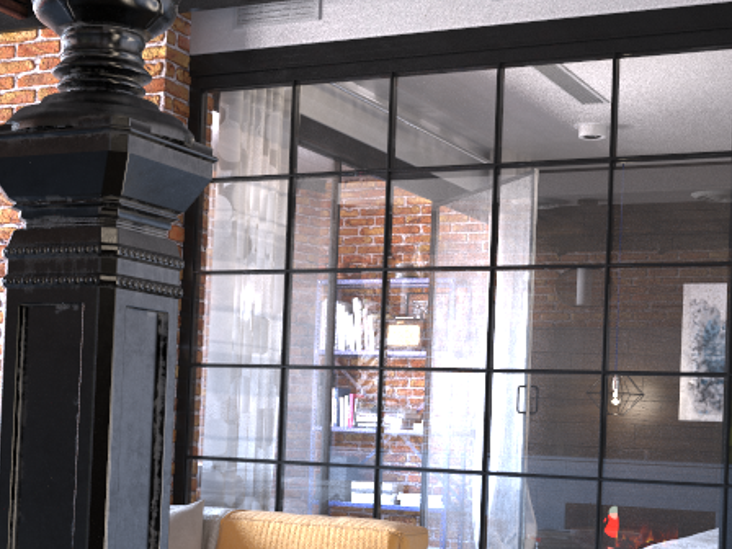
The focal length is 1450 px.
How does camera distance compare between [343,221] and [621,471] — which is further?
[343,221]

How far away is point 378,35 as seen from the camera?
562cm

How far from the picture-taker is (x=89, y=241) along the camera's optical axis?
5.09 ft

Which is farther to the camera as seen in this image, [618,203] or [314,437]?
[314,437]

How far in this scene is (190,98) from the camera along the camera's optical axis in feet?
19.6

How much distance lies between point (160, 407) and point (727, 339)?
11.9ft

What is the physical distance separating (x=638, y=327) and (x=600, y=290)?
19 cm

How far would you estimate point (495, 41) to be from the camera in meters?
5.42

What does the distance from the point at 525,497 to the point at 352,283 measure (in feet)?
3.49

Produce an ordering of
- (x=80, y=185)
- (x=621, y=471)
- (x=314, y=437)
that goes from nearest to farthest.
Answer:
(x=80, y=185) < (x=621, y=471) < (x=314, y=437)

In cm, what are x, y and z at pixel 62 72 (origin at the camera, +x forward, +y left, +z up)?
(163, 34, 23)

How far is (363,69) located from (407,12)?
27cm

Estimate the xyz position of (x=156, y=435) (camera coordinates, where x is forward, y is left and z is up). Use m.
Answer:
(1.62, 0.24, -0.18)

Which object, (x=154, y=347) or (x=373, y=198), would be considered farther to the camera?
(x=373, y=198)

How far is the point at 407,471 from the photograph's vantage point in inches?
212

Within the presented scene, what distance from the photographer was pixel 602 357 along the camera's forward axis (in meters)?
5.12

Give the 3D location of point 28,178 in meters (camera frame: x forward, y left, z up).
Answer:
(1.58, 0.37, 0.10)

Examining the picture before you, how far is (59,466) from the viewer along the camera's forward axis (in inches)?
60.9

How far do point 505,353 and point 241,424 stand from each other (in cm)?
113

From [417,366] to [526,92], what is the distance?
1076mm

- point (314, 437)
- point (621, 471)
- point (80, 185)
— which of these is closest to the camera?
point (80, 185)

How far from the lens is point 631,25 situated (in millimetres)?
5212

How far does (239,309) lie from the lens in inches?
228
